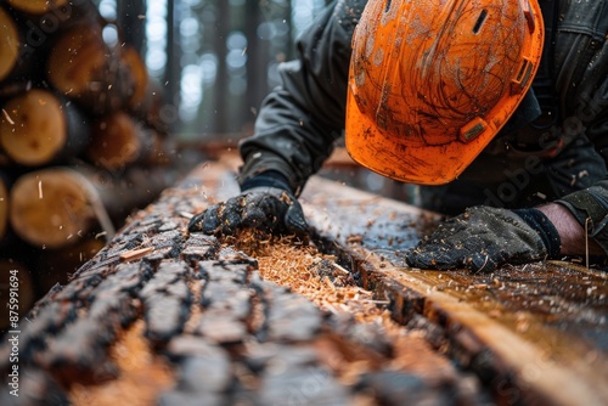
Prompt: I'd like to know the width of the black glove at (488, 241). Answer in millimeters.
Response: About 108 mm.

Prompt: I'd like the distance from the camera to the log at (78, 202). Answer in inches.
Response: About 68 in.

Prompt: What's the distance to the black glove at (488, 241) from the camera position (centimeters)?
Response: About 110 cm.

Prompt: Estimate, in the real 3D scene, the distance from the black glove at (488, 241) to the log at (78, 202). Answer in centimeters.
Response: About 108 cm.

